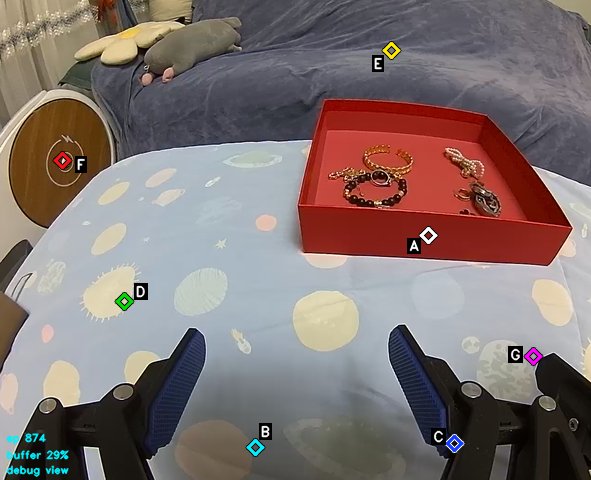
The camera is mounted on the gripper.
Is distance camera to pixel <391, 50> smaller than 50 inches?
yes
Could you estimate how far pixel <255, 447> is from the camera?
about 5.3 inches
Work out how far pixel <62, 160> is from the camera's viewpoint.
about 27.9 inches
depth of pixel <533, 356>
about 5.7 inches
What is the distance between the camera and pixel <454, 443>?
about 2.0 inches
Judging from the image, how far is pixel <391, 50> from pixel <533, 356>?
about 40.3 inches
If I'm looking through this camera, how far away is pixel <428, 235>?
about 8.0 inches
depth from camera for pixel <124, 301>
about 8.7 inches
